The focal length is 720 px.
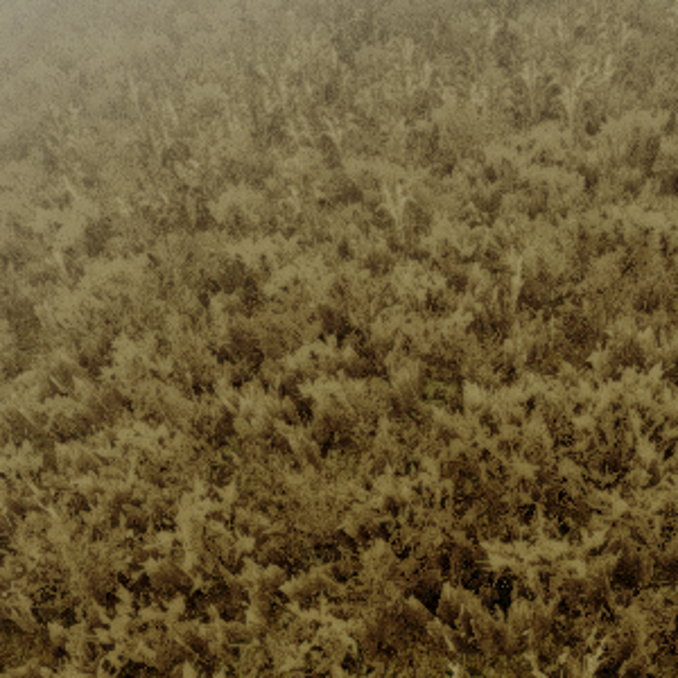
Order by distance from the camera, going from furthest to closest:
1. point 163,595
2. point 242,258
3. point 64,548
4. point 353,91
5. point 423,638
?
point 353,91 → point 242,258 → point 163,595 → point 64,548 → point 423,638

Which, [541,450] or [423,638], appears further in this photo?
[541,450]

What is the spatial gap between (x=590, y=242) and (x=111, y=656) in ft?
13.9

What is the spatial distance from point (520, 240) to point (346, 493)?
7.44 feet

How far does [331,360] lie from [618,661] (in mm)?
2729

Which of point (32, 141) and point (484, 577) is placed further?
point (32, 141)

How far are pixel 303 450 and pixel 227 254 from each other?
2.42 metres

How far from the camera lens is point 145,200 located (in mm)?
7302

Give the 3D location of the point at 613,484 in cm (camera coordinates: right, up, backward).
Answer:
(164, -89, -426)

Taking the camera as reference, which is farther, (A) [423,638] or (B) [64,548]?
(B) [64,548]

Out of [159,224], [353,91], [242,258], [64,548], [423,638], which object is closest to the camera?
[423,638]

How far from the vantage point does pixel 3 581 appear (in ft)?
14.5

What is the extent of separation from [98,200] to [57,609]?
4.94m

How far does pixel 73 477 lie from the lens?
16.3 feet

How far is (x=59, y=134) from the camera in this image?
31.3 ft

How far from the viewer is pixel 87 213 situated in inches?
304

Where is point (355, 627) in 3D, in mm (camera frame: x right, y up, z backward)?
(86, -1494, -3624)

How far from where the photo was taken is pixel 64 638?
411 centimetres

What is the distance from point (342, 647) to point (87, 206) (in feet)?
19.0

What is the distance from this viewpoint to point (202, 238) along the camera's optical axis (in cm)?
651

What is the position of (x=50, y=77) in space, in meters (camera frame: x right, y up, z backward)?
(-4.52, 4.04, -11.73)

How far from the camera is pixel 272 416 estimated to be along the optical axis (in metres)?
5.05

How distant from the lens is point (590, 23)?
8.55 metres
